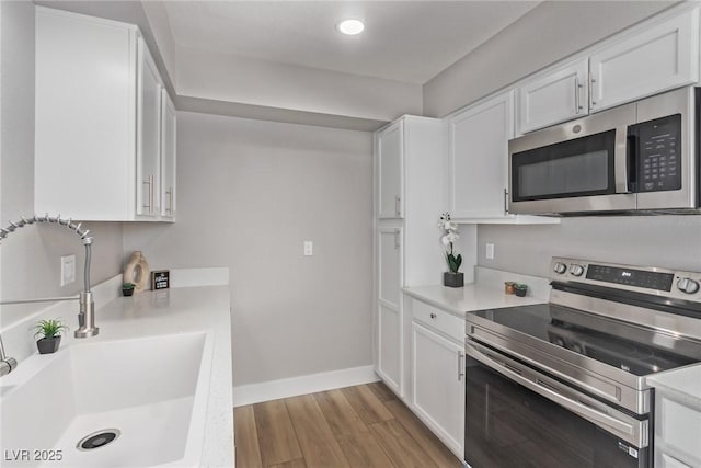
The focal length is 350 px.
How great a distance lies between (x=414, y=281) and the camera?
2451mm

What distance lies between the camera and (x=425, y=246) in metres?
2.46

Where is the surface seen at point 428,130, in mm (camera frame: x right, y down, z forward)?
(550, -723, 2473)

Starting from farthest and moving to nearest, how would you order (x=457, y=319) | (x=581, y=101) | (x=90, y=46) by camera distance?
(x=457, y=319) → (x=581, y=101) → (x=90, y=46)

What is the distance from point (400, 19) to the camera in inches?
76.5

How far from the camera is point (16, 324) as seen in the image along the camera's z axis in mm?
1041

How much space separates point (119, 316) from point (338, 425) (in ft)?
4.93

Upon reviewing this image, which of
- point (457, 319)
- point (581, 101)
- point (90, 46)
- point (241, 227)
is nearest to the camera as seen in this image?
point (90, 46)

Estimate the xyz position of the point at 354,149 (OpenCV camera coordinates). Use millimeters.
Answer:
(32, -699, 2918)

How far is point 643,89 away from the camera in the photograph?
1.31 m

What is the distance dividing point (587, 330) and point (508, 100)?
1.23m

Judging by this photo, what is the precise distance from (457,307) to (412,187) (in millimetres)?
913

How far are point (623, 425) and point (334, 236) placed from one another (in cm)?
213

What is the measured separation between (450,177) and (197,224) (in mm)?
1810

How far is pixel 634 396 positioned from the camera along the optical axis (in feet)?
3.41

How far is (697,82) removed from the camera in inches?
46.0

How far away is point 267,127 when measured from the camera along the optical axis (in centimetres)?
268

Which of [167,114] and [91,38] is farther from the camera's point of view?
[167,114]

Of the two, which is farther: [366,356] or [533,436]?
[366,356]

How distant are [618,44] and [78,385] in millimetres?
2356

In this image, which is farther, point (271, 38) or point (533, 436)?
point (271, 38)

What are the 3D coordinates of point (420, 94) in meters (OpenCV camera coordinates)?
(0.56, -1.12, 2.83)

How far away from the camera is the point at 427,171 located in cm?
246
